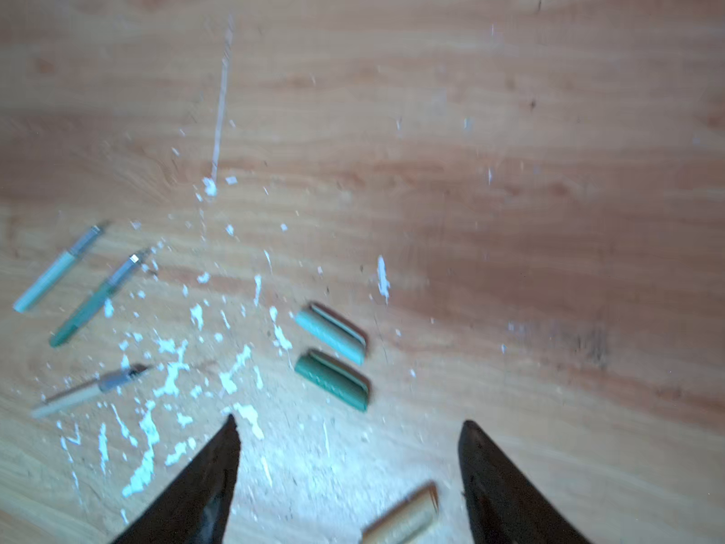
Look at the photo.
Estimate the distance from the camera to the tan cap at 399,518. It's about 0.205 m away.
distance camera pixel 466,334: That's 0.213 m.
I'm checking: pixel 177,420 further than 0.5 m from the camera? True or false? False
